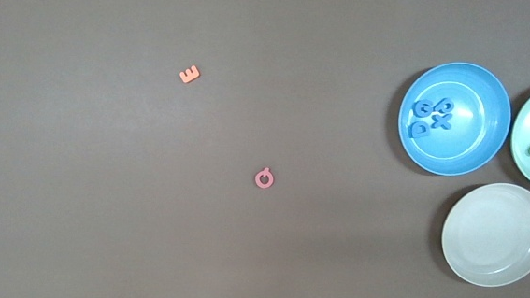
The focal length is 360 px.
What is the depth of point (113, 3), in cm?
64.4
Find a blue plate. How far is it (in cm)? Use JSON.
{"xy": [454, 109], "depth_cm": 65.6}
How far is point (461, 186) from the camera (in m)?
0.679
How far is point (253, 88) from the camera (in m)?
0.661
